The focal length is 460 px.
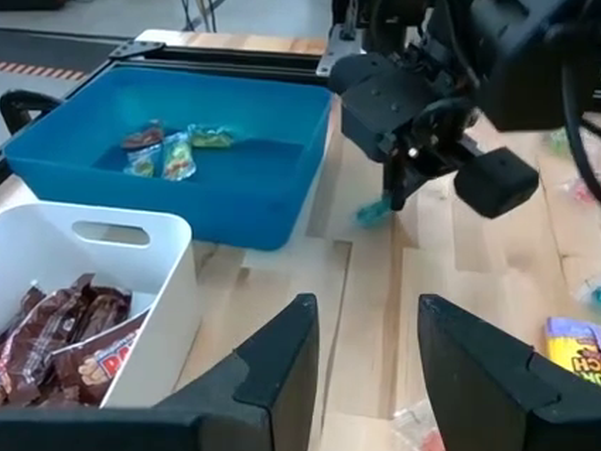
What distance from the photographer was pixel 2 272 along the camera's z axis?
0.316 metres

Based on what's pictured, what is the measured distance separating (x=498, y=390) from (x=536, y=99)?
21.2 centimetres

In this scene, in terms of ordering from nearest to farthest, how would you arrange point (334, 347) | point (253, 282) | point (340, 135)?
point (334, 347)
point (253, 282)
point (340, 135)

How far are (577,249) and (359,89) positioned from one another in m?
0.240

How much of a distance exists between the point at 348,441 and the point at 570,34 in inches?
9.81

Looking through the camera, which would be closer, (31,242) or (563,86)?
(563,86)

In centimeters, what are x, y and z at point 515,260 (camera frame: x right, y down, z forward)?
(18.1, 3.0, 37.5)

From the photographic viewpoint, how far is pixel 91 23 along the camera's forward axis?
3346mm

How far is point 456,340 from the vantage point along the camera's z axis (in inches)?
3.11

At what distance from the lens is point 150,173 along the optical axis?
46.4 cm

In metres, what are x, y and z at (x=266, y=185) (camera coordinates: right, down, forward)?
(-0.033, -0.039, 0.458)

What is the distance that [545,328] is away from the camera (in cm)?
32.3

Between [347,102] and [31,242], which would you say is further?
[31,242]

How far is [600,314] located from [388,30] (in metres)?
0.270

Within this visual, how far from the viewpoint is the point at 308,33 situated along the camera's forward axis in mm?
3037

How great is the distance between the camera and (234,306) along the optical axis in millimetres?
351

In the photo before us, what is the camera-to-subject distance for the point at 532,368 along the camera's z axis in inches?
2.62

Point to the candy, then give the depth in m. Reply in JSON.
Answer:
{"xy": [375, 211], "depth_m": 0.422}
